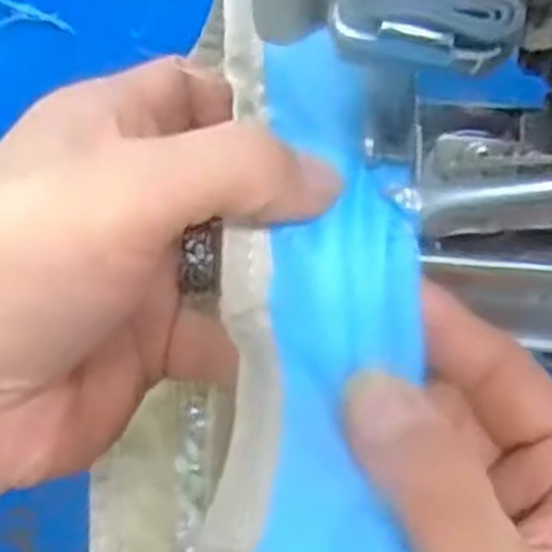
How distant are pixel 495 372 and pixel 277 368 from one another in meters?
0.062

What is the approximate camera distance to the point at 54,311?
0.188 m

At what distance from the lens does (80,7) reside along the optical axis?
26.06 inches

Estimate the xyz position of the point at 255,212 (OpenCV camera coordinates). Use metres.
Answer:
(-0.005, -0.014, 0.208)

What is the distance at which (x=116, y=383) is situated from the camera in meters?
0.231

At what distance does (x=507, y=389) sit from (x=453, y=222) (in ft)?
0.149

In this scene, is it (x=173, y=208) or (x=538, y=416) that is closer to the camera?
(x=173, y=208)

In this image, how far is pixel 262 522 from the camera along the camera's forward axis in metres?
0.182

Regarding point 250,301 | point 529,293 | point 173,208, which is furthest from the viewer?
point 529,293

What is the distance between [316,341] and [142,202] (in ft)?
0.182

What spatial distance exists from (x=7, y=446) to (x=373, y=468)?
0.083 m

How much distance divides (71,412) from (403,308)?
8.5 centimetres

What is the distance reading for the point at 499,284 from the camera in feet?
0.802

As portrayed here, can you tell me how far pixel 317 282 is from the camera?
0.727 feet

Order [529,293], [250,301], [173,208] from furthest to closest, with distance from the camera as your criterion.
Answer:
[529,293] > [250,301] > [173,208]

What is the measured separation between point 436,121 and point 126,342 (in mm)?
108

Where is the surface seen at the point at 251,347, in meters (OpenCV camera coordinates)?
(-0.006, 0.016, 0.205)

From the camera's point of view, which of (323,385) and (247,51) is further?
(247,51)

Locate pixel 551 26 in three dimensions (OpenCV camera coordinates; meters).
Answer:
(0.051, -0.046, 0.167)

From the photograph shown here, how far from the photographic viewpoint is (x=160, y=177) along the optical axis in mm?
190

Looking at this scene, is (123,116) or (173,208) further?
(123,116)

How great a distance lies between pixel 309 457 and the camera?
0.193 meters

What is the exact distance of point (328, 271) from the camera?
0.733 feet
